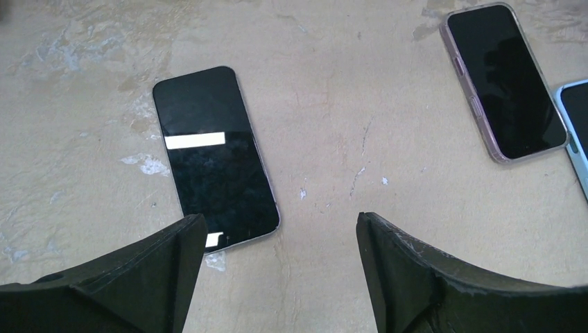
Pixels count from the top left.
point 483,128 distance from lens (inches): 10.4
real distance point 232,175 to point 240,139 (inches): 1.2
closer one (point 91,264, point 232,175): point 91,264
